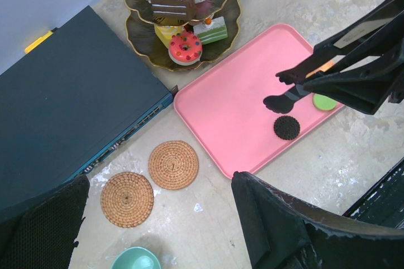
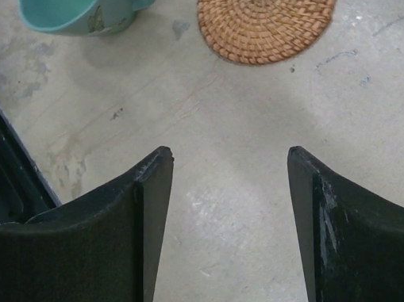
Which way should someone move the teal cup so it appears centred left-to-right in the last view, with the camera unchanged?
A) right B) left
A) right
